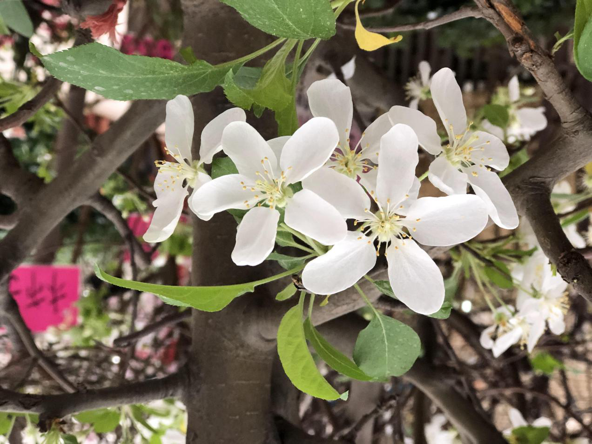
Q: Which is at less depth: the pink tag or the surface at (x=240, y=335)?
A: the surface at (x=240, y=335)
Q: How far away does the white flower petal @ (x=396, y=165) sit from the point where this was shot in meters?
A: 0.178 m
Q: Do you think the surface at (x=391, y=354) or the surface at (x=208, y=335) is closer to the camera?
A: the surface at (x=391, y=354)
